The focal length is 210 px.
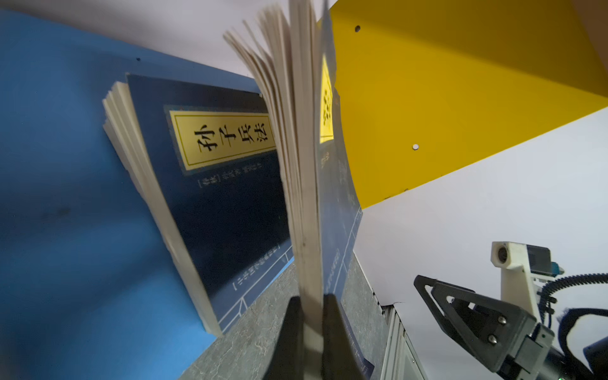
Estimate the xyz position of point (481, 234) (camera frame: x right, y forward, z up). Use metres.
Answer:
(0.426, 0.522, -0.109)

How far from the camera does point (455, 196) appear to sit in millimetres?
518

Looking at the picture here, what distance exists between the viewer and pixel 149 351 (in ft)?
0.34

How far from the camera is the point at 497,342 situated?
0.21 meters

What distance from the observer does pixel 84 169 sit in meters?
0.11

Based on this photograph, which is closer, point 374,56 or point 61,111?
point 61,111

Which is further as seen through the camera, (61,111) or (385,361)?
(385,361)

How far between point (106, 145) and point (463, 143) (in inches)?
10.56

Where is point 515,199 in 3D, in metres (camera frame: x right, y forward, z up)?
(0.468, 0.479, -0.025)

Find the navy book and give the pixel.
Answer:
[306, 171]

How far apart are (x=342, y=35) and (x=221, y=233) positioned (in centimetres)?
21.6

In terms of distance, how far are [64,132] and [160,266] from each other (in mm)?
81

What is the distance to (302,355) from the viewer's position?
0.230 ft

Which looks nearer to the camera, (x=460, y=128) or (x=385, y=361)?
(x=460, y=128)

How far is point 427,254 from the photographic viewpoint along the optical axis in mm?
577

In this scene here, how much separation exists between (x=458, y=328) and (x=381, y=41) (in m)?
0.29

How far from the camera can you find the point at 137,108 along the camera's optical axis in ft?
0.30

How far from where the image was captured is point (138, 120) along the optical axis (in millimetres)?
91
